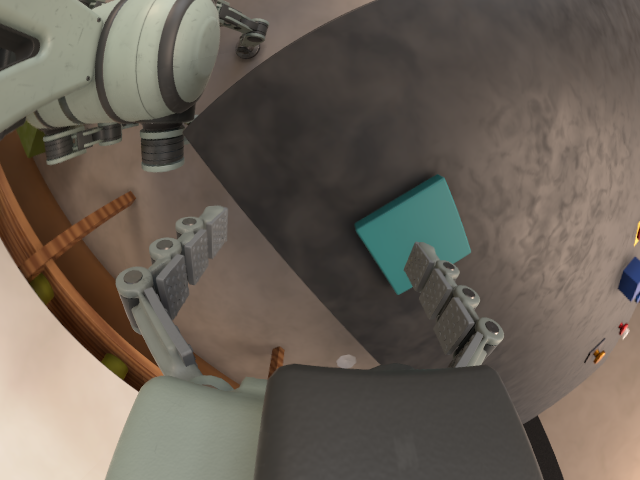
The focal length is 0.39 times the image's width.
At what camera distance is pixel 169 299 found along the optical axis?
0.082 meters

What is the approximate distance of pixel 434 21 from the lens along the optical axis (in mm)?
128

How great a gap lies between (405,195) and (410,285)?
0.089m

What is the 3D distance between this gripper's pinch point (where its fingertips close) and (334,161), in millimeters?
72

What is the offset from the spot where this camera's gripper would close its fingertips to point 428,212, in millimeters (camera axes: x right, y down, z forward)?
(89, -23, 42)

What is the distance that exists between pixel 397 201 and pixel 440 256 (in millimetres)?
70

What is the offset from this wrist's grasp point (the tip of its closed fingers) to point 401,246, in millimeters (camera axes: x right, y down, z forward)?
(69, 5, 56)

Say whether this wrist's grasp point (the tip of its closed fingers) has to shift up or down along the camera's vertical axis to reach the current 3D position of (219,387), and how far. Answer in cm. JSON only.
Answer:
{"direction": "down", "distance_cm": 3.5}

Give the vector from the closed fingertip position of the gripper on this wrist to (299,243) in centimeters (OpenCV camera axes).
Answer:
(-1.9, 0.3, 7.1)

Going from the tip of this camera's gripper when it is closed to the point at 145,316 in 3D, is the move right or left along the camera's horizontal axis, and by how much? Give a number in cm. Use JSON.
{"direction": "left", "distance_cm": 5.8}

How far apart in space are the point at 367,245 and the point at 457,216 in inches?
3.32

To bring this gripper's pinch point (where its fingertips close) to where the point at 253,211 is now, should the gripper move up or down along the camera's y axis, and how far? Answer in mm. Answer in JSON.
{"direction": "up", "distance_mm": 25}

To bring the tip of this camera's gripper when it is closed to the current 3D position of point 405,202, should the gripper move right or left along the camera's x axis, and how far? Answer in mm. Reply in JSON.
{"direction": "right", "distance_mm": 67}

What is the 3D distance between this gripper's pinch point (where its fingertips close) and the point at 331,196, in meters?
0.062

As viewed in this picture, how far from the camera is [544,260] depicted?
0.234 m

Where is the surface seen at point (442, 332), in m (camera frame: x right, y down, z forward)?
(0.059, 0.044, 0.104)

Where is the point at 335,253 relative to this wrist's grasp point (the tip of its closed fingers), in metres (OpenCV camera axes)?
(0.013, 0.012, 0.076)

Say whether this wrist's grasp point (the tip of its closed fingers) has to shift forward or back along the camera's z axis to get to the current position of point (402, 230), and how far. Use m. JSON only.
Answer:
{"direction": "forward", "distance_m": 0.049}

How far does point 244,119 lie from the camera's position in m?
0.170

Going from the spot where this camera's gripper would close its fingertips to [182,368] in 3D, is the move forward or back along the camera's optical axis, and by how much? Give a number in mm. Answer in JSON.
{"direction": "back", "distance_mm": 95}
